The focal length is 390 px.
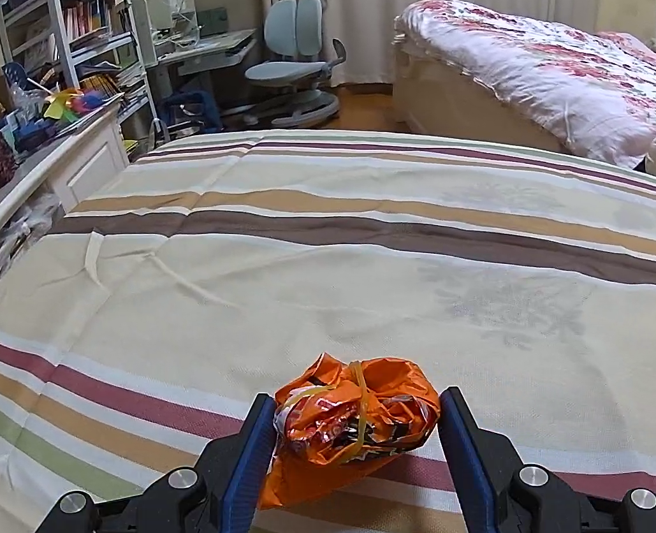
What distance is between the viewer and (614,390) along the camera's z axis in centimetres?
13.5

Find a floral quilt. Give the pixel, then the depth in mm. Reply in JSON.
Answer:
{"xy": [606, 88], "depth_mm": 543}

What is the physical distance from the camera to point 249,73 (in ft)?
6.662

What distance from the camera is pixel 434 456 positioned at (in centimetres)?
12.9

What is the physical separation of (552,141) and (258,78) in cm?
175.6

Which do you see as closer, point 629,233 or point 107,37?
point 629,233

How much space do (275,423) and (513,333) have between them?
123 millimetres

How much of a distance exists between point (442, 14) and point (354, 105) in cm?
108.5

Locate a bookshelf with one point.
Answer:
(57, 5)

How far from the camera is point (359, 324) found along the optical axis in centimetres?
18.5

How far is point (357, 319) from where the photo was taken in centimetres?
18.7

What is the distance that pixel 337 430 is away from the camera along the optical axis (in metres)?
0.096

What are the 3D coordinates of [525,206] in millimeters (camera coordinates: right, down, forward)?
(140, -46, 254)

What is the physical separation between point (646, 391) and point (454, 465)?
123 mm

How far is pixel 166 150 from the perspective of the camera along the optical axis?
0.421m

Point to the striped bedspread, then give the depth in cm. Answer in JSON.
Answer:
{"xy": [287, 273], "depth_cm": 21.9}

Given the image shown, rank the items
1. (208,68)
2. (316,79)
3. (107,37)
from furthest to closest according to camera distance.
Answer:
(316,79), (208,68), (107,37)

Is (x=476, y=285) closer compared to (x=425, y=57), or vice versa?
(x=476, y=285)

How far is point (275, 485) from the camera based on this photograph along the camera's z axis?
0.333 feet

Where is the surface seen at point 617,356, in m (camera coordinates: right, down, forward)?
(0.141, 0.041, 0.149)

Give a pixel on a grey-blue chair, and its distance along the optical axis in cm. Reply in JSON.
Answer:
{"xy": [298, 62], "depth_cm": 209.7}
